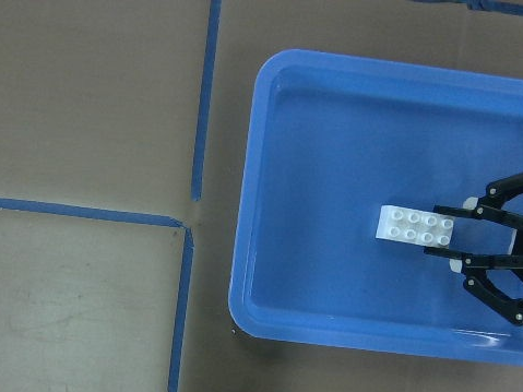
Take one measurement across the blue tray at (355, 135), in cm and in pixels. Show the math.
Physical size ≈ 26.4 cm
Edges: (380, 349), (411, 66)
Size in the image = √((411 − 380)² + (349 − 66)²) = 285 px
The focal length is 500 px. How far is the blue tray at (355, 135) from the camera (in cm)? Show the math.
Distance = focal length × physical size ÷ size in the image = 500 × 26.4 ÷ 285 = 46.3 cm
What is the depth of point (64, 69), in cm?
48.7
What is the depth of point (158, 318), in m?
0.509
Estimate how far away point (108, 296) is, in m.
0.507
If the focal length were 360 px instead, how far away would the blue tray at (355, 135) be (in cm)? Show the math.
Distance = focal length × physical size ÷ size in the image = 360 × 26.4 ÷ 285 = 33.3 cm
